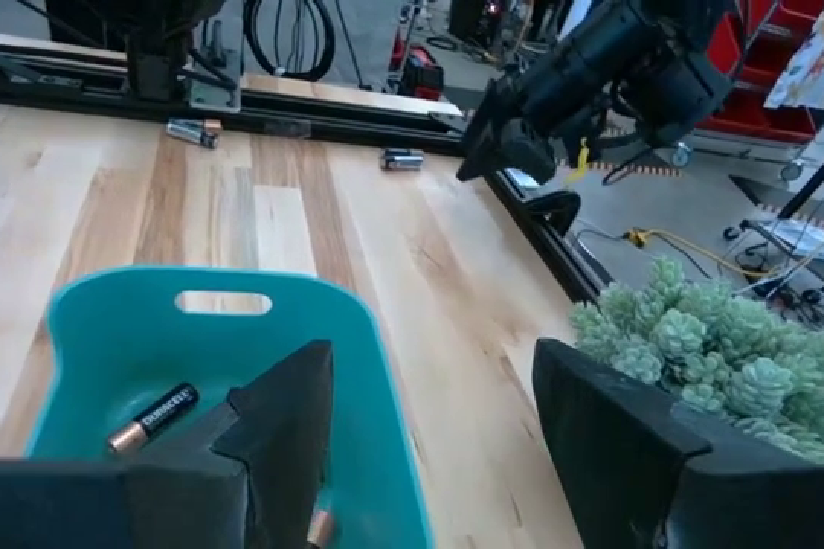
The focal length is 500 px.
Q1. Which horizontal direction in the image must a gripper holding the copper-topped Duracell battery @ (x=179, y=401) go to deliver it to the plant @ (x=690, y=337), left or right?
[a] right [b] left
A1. [a]

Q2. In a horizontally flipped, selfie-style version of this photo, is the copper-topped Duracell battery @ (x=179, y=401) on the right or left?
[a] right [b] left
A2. [a]

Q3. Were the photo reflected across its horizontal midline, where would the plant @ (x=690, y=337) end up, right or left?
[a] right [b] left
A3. [a]

